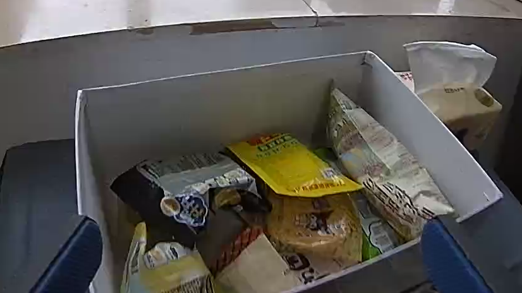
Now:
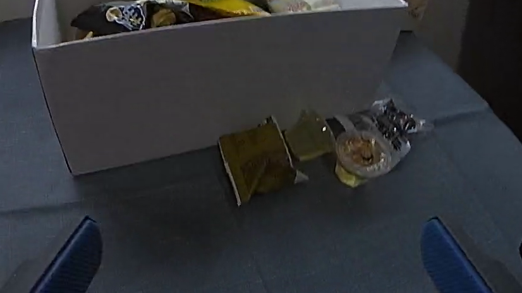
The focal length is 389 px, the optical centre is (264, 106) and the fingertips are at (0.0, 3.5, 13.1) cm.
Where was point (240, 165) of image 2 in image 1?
out of view
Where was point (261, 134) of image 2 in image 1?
out of view
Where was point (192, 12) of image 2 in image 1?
[260, 192]
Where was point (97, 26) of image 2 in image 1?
[150, 213]
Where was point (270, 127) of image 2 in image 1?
out of view
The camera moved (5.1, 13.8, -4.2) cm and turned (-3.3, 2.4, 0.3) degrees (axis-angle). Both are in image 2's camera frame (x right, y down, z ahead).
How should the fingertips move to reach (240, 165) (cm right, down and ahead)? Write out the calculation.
In image 1: out of view, so can't triangulate
Depth ≈ 28.4 cm
Right of the camera = (x - centre x) · depth / focal length = (240 - 264) · 28.4 / 389 = -1.8 cm
Down from the camera = (y - centre y) · depth / focal length = (165 - 106) · 28.4 / 389 = 4.3 cm
From the fingertips = (right, down, depth) - fingertips = (-1.8, 4.3, 28.4) - (0.0, 3.5, 13.1) = (-1.8, 0.8, 15.3) cm
Between the fingers? no
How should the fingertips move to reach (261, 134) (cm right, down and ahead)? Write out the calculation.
In image 1: out of view, so can't triangulate
Depth ≈ 29.8 cm
Right of the camera = (x - centre x) · depth / focal length = (261 - 264) · 29.8 / 389 = -0.2 cm
Down from the camera = (y - centre y) · depth / focal length = (134 - 106) · 29.8 / 389 = 2.1 cm
From the fingertips = (right, down, depth) - fingertips = (-0.2, 2.1, 29.8) - (0.0, 3.5, 13.1) = (-0.2, -1.4, 16.7) cm
Between the fingers? no
